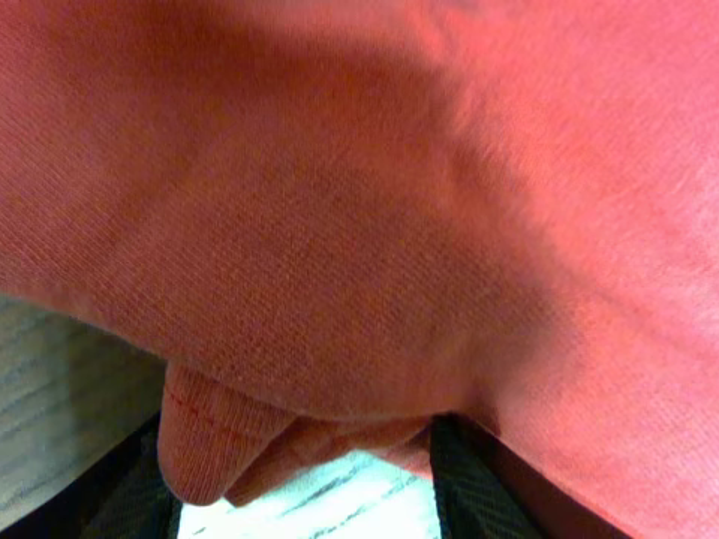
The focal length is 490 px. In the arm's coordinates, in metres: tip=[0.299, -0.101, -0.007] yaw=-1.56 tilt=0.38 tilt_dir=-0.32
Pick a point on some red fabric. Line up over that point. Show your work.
Red fabric: at (390, 289)
Spot straight below the gripper: (303, 445)
Error right in the image ~ 0.010 m
Error up in the image ~ 0.033 m
Image right, in the arm's axes = (cos(yaw), sin(yaw)) = (cos(-1.56), sin(-1.56)) = (0.011, -1.000)
Image up, in the arm's axes = (-sin(yaw), cos(yaw)) = (1.000, 0.011)
Move = error right * image right + error up * image up = 0.010 * (0.011, -1.000) + 0.033 * (1.000, 0.011) = (0.033, -0.010) m
Goal = tip + move = (0.299, -0.101) + (0.033, -0.010) = (0.332, -0.111) m
Distance to move = sqrt(0.033**2 + (-0.010)**2) = 0.034 m
Already lined up (within 0.02 m)? 0.034 >= 0.02, so no
